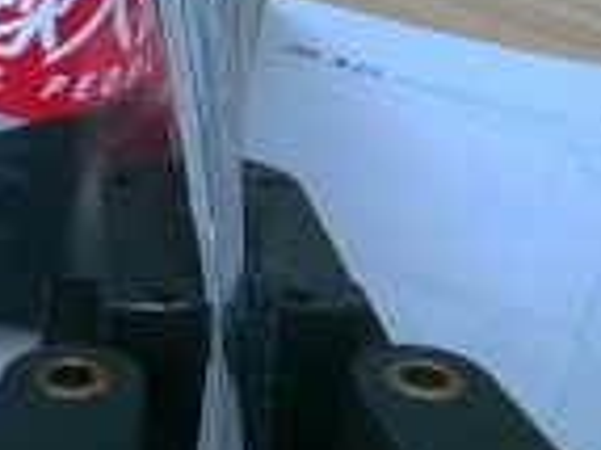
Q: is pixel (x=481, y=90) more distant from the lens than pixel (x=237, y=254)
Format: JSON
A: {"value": true}
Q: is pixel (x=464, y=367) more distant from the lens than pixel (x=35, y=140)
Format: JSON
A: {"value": false}
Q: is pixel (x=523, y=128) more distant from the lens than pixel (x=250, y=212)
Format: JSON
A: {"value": true}
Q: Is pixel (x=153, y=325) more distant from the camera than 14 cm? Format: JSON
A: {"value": false}
